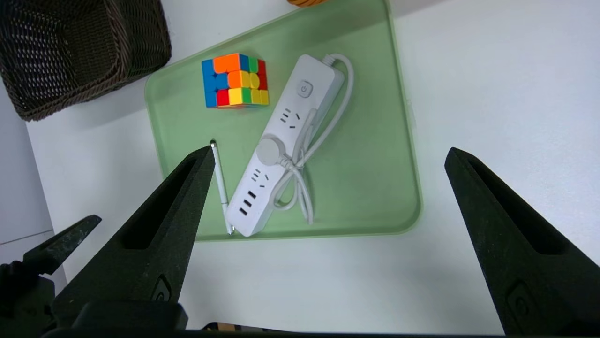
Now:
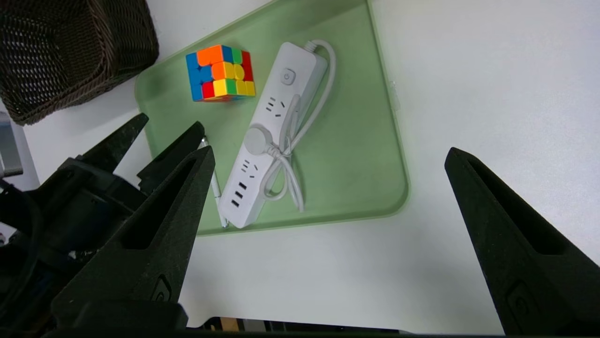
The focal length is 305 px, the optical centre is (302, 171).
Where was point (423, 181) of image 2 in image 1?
[435, 201]
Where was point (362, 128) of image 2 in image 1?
[376, 144]
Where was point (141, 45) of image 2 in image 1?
[155, 47]
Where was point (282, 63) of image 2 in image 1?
[300, 75]
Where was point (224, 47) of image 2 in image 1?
[241, 55]
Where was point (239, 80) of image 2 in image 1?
[254, 89]
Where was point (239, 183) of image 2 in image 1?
[248, 191]
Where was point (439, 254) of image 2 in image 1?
[448, 273]
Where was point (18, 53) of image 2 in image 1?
[26, 47]
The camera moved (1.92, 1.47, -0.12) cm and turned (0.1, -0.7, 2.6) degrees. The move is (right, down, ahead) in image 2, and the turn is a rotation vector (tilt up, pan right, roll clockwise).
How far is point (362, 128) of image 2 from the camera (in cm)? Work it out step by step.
In image 1: (376, 144)
Lens distortion: small
With the camera's turn undone = (376, 144) rotated by (-0.1, 0.7, -2.6) degrees = (379, 141)
Shift in x = 379 - 362 = 17 px
Pixels from centre = 379 - 302 = 77 px
Depth = (focal length * move right - pixels from centre * move ahead) / shift = (305 * 1.92 - 77 * (-0.12)) / 17 = (585.6 - (-9.24)) / 17 = 594.84 / 17 = 35.0 cm
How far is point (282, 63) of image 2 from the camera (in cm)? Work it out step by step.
In image 1: (300, 75)
Lens distortion: small
With the camera's turn undone = (300, 75) rotated by (-0.1, 0.7, -2.6) degrees = (299, 76)
Shift in x = 299 - 282 = 17 px
Pixels from centre = 299 - 302 = -3 px
Depth = (focal length * move right - pixels from centre * move ahead) / shift = (305 * 1.92 - (-3) * (-0.12)) / 17 = (585.6 - 0.36) / 17 = 585.24 / 17 = 34.4 cm
